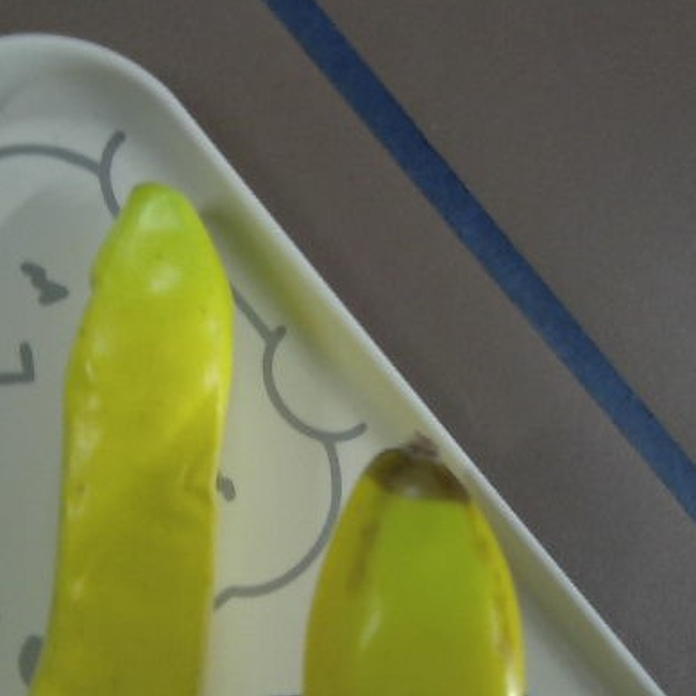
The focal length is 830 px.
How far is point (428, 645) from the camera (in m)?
0.122
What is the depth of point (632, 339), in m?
0.213
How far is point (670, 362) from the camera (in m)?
0.216
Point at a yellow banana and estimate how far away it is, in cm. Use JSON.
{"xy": [149, 367], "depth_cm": 15.2}
